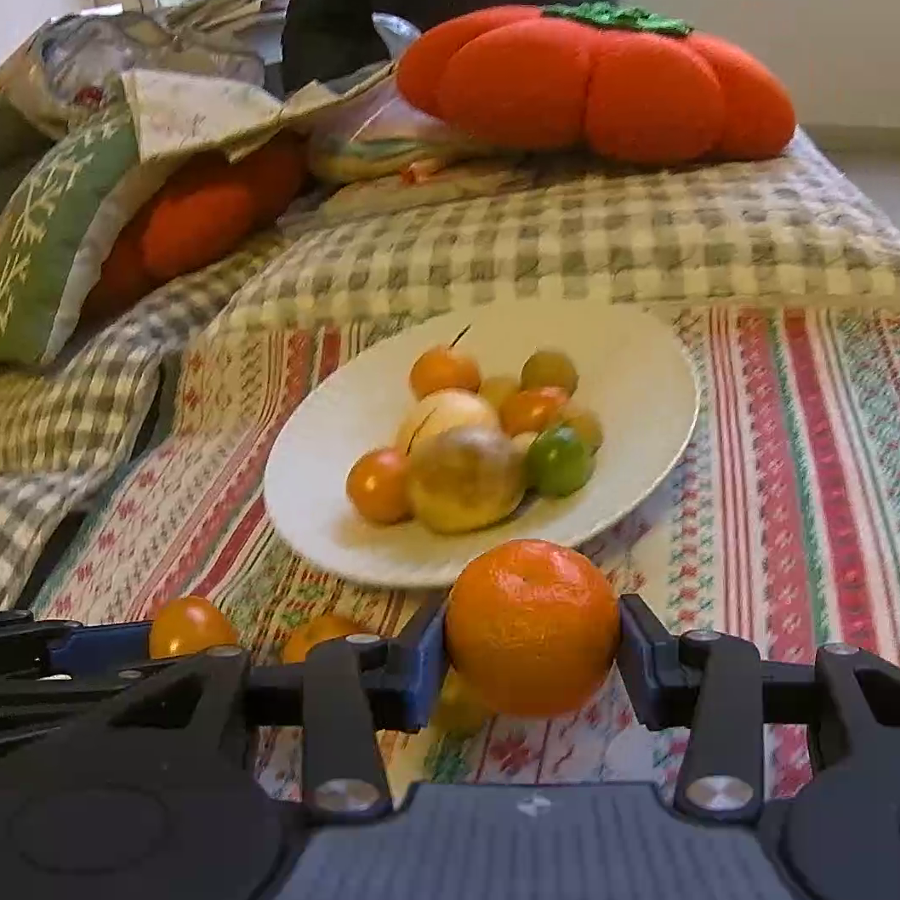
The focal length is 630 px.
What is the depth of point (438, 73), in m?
0.465
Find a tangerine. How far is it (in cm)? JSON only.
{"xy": [533, 626], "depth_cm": 11.8}
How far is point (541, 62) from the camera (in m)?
0.415
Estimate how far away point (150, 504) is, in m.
0.380
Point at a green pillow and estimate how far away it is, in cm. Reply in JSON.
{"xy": [36, 252], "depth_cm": 42.0}
